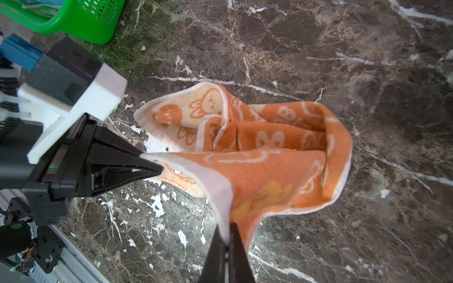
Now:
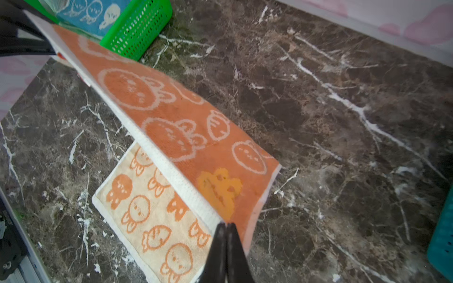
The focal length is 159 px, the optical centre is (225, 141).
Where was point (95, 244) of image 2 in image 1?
[123, 222]
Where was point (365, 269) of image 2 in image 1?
[419, 176]
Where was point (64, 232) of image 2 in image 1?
[91, 218]
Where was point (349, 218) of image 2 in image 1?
[392, 126]
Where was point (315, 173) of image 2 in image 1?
[344, 87]
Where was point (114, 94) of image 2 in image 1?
moved
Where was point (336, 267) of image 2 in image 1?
[383, 182]
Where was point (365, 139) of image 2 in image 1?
[401, 30]
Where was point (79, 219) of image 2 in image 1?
[102, 203]
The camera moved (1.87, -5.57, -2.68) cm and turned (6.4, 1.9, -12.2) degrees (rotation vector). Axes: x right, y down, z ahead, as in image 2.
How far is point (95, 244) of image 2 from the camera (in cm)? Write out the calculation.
Same point in image 1: (123, 222)
Lens distortion: small, but non-square pixels can throw off triangulation
Depth by eye ≈ 31.0 cm
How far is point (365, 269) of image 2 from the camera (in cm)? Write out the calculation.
Same point in image 1: (419, 176)
Lens distortion: small, but non-square pixels can throw off triangulation
Depth by eye ≈ 21.5 cm
